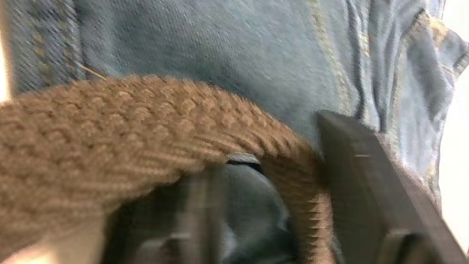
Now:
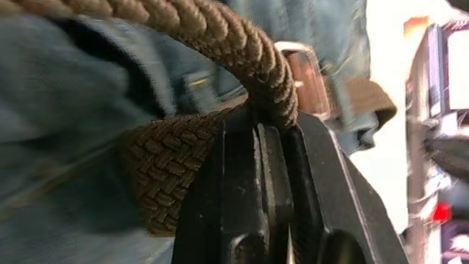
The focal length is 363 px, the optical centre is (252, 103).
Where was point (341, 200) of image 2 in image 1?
on the gripper
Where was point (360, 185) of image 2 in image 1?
on the gripper
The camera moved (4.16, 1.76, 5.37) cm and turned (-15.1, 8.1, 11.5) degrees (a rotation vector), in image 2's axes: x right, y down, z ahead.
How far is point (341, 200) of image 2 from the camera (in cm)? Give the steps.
Same point in image 1: it moves with the camera, so can't triangulate
Depth ~ 6.1 cm
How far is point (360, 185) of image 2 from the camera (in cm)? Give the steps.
Same point in image 1: it moves with the camera, so can't triangulate
Depth ~ 6.5 cm
